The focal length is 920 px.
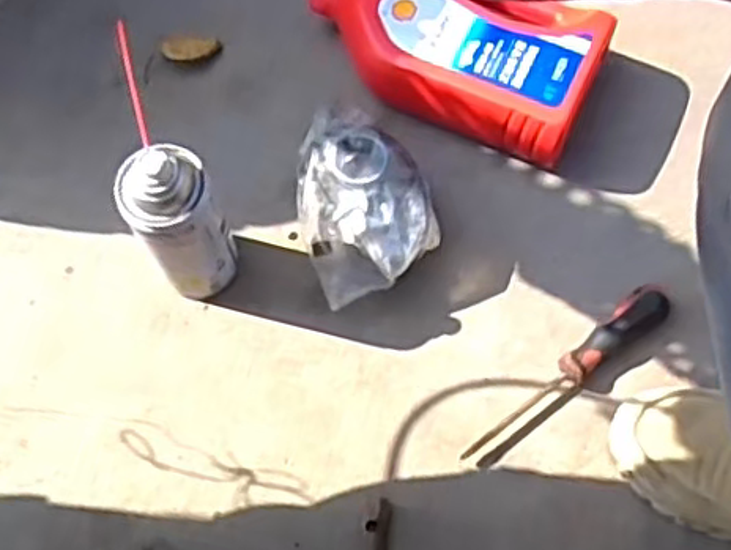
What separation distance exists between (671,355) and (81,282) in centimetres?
49.5

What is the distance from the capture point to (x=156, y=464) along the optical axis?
0.721m

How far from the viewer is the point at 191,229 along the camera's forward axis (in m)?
0.656

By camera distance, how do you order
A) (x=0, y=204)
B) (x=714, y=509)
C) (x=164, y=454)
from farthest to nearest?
1. (x=0, y=204)
2. (x=164, y=454)
3. (x=714, y=509)

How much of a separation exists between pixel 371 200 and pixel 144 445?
26.2 centimetres

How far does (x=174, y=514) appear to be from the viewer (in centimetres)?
70.6

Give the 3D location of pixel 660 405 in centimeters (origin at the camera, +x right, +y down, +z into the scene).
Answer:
(22.3, 9.9, 68.5)

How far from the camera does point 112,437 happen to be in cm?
73.1

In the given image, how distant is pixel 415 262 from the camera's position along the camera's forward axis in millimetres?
734

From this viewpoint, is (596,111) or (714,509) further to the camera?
(596,111)

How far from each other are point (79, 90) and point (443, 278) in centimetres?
37.0

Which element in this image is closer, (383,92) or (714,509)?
(714,509)

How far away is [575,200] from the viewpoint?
0.795m

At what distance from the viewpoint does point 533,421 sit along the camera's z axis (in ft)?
2.380

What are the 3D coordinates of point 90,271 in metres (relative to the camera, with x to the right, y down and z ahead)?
(-0.232, -0.003, 0.781)

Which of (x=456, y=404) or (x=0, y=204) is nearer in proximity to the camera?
(x=456, y=404)

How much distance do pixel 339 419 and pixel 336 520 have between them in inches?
3.07

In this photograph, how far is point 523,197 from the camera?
2.608ft

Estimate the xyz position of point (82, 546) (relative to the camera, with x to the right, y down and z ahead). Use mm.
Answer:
(-214, 205, 701)

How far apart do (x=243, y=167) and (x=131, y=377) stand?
0.206 metres

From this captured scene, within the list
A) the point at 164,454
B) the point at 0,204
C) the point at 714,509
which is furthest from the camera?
the point at 0,204

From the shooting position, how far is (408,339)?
757 millimetres
